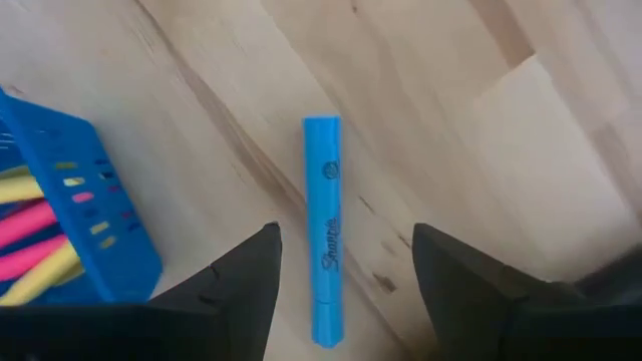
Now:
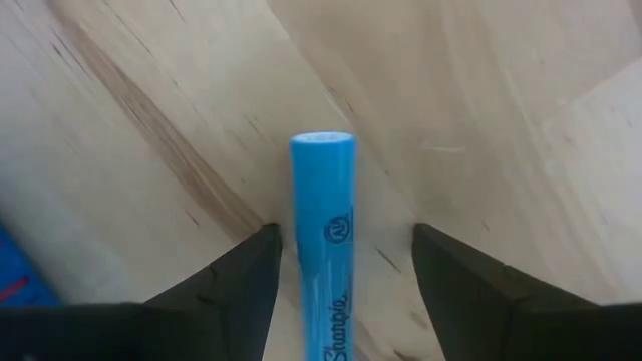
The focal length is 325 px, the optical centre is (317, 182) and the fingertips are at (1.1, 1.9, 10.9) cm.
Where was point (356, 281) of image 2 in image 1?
[343, 213]
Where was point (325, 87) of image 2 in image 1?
[325, 92]
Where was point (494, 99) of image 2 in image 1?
[427, 100]
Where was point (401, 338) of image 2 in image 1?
[376, 260]
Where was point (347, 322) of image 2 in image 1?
[338, 237]
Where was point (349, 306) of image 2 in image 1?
[338, 227]
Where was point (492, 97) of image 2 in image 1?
[425, 99]
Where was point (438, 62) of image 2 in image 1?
[392, 78]
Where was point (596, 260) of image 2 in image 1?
[505, 208]
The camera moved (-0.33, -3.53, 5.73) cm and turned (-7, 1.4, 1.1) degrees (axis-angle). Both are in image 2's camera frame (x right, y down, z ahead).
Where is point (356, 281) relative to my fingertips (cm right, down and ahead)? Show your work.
In image 1: (343, 213)
Lens distortion: small
With the camera's turn undone = (343, 213) rotated by (7, -1.4, -1.1) degrees = (335, 173)
Disparity in y = 173 - 281 = -108 px
Pixels from centre = 173 - 182 = -9 px
Depth = (focal length · move down - pixels from centre · move ahead) / disparity = (325 · (-3.53) - (-9) · 5.73) / (-108) = (-1147.25 - (-51.57)) / (-108) = -1095.68 / (-108) = 10.1 cm
Right of the camera = (x - centre x) · depth / focal length = (356 - 317) · 10.1 / 325 = 1.2 cm
Down from the camera = (y - centre y) · depth / focal length = (281 - 182) · 10.1 / 325 = 3.1 cm
From the fingertips = (right, down, depth) - fingertips = (1.2, 3.1, 10.1) - (1.1, 1.9, 10.9) = (0.1, 1.2, -0.8) cm
Would closing now pinch that exact spot? yes
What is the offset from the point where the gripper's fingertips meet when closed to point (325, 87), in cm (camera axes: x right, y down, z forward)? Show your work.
In image 1: (325, 92)
Lens distortion: small
With the camera's turn undone = (325, 92) rotated by (7, -1.4, -1.1) degrees = (315, 47)
Disparity in y = 47 - 87 = -40 px
Pixels from centre = 47 - 182 = -135 px
Depth = (focal length · move down - pixels from centre · move ahead) / disparity = (325 · (-3.53) - (-135) · 5.73) / (-40) = (-1147.25 - (-773.55)) / (-40) = -373.7 / (-40) = 9.3 cm
Right of the camera = (x - centre x) · depth / focal length = (325 - 317) · 9.3 / 325 = 0.2 cm
Down from the camera = (y - centre y) · depth / focal length = (87 - 182) · 9.3 / 325 = -2.7 cm
From the fingertips = (right, down, depth) - fingertips = (0.2, -2.7, 9.3) - (1.1, 1.9, 10.9) = (-0.9, -4.6, -1.6) cm
Would closing now pinch that exact spot? no
